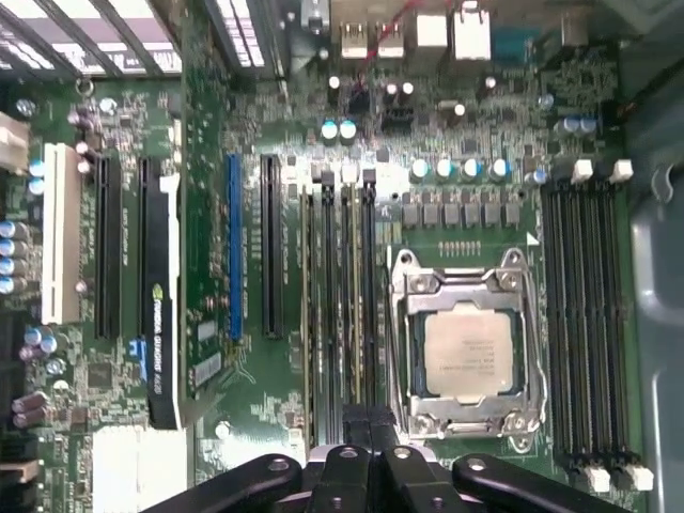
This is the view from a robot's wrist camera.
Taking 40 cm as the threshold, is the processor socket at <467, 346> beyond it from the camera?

no

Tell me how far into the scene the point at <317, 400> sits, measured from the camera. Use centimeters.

21.0 cm

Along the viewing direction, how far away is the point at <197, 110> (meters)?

0.157 m

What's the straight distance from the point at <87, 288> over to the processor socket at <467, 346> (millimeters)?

188 mm

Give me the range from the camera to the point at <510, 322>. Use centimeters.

20.9 cm

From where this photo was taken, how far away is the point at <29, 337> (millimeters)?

201 mm

